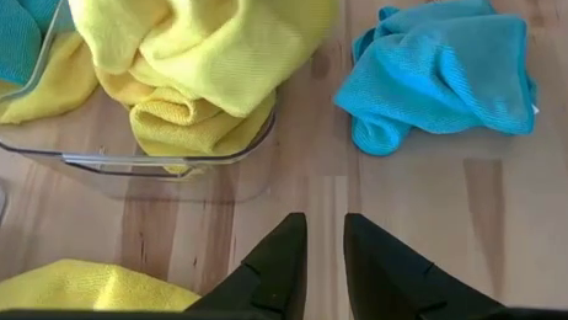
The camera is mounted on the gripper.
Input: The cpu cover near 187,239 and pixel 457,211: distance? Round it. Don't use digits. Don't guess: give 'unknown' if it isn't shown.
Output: unknown
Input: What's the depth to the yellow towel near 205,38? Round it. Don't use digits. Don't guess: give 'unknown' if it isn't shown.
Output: ten inches
